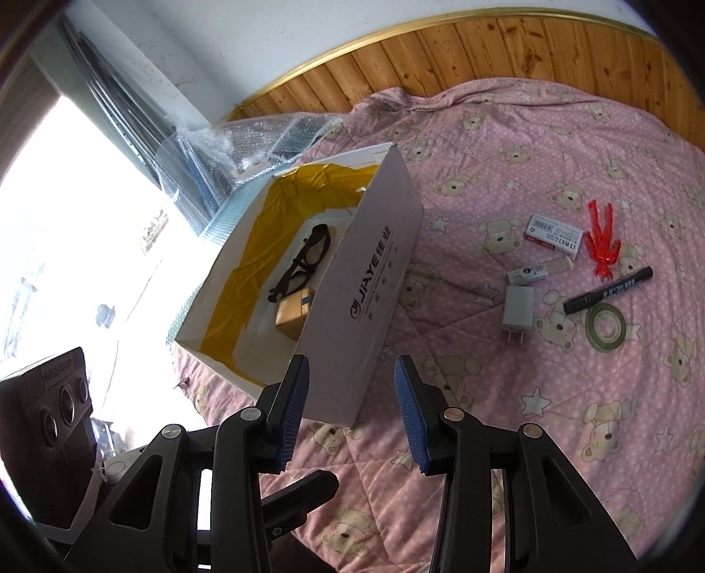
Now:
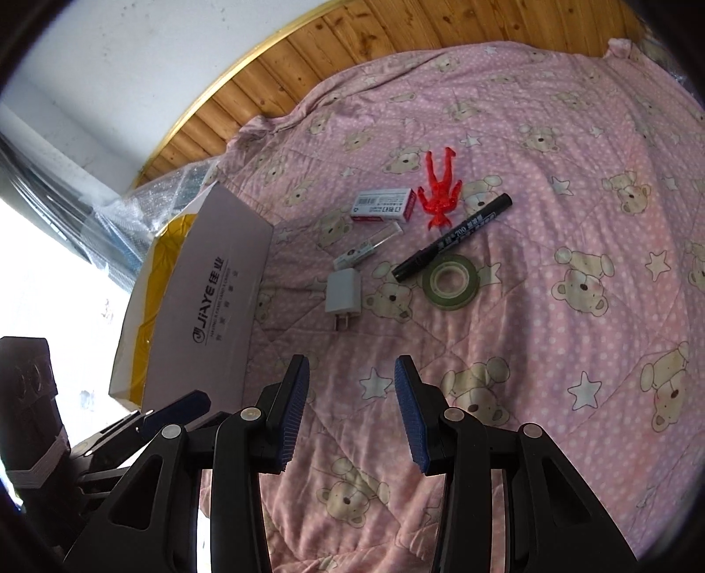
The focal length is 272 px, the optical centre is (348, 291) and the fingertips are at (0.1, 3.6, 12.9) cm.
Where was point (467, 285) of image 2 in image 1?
[618, 335]
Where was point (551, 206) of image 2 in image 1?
[673, 290]
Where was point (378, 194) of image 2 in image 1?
[554, 223]
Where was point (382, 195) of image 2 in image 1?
[558, 226]
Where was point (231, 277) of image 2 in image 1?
[392, 252]
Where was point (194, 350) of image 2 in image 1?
[349, 326]
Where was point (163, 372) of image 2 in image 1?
[317, 347]
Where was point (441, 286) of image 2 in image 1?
[598, 329]
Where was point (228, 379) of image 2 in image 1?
[366, 363]
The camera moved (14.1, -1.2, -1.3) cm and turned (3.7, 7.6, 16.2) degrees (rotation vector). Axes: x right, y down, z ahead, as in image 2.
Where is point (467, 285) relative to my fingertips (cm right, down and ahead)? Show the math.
In image 1: (618, 335)
Lens distortion: too large to triangulate
Depth by eye ≈ 20.5 cm
Right of the camera ≈ 9.5 cm
Down from the camera ≈ -0.5 cm
Offset = (right, down, depth) − fingertips = (9.5, -0.5, 20.5) − (0.1, 3.6, 12.9) = (9.4, -4.1, 7.6) cm
Between the fingers? no
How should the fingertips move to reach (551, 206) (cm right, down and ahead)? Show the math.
In image 1: (673, 290)
Lens distortion: too large to triangulate
Depth by eye ≈ 18.9 cm
Right of the camera ≈ 18.5 cm
Down from the camera ≈ -7.8 cm
Offset = (right, down, depth) − fingertips = (18.5, -7.8, 18.9) − (0.1, 3.6, 12.9) = (18.4, -11.4, 6.0) cm
Between the fingers? no
